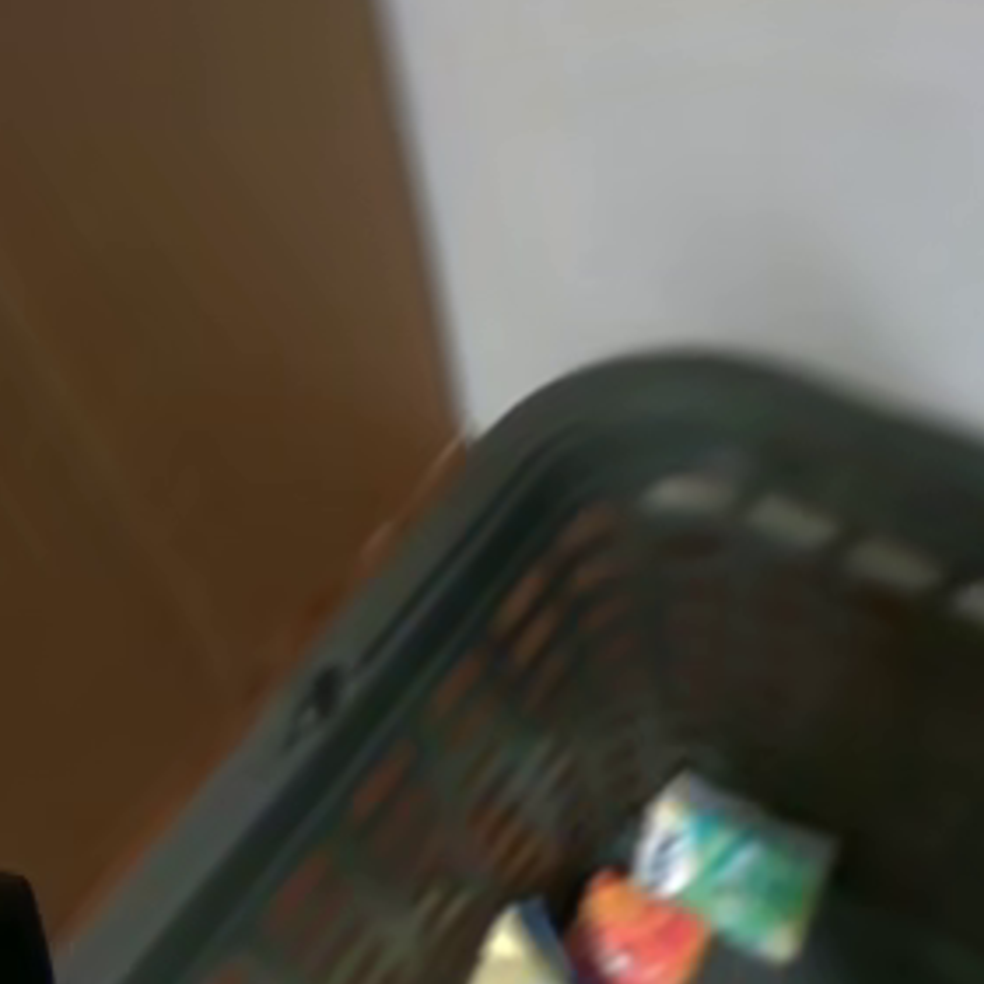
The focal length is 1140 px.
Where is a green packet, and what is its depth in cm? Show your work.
Pixel: (730, 863)
Edge pixels: (643, 828), (815, 907)
Apparent size = sqrt((815 - 643)^2 + (907 - 828)^2) = 189 px
Real size: about 7.7 cm
Distance from the camera = focal length * real size / apparent size = 1140 * 7.7 / 189 = 46.4 cm
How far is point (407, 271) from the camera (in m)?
0.593
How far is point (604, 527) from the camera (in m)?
0.373
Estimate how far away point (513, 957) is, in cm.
43.6
